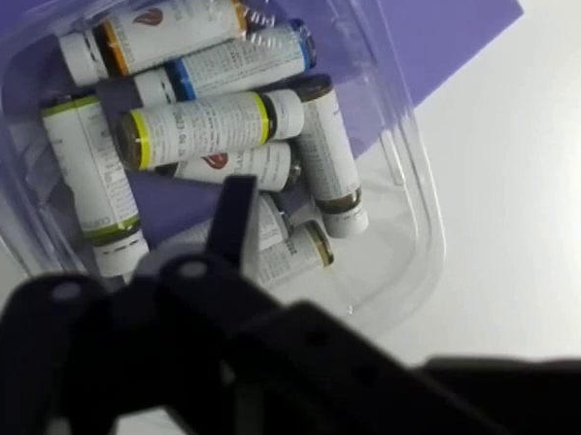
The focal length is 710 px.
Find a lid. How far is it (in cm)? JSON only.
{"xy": [80, 51], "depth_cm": 27.8}
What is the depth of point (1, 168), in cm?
30.8
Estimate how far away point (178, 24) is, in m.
0.292
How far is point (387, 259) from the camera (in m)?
0.383
